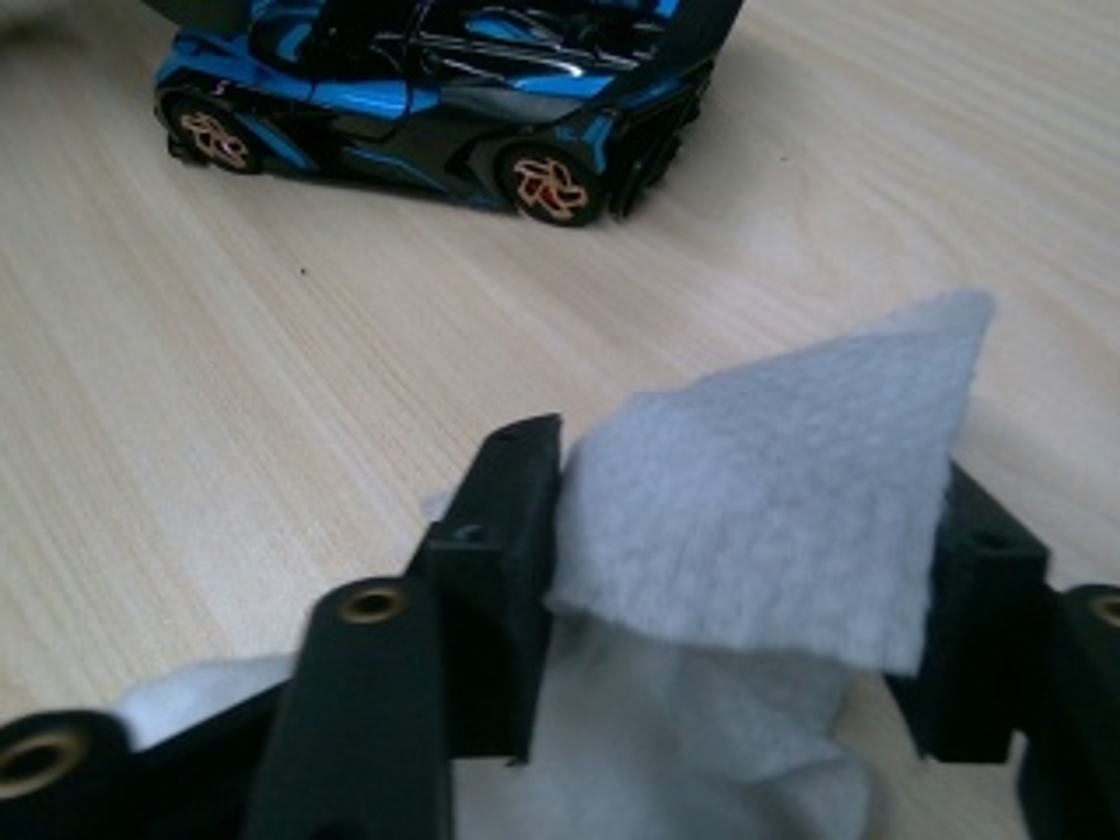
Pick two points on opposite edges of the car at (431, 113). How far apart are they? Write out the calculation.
Real span ≈ 12.8 cm
Opposite edges: (159, 113), (698, 113)
Span in pixels = 698 − 159 = 539 px
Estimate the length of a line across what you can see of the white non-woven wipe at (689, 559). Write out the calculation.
Real span ≈ 4.0 cm
Opposite edges: (558, 532), (925, 608)
Span in pixels = √((925 − 558)² + (608 − 532)²) = 375 px
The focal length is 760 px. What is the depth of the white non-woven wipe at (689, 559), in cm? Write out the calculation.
Distance from the camera = focal length × real span ÷ span in pixels = 760 × 4.0 ÷ 375 = 8.1 cm
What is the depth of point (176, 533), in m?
0.142
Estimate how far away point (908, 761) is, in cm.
9.8
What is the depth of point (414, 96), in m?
0.158
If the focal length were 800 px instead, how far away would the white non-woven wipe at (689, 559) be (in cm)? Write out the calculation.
Distance from the camera = focal length × real span ÷ span in pixels = 800 × 4.0 ÷ 375 = 8.5 cm
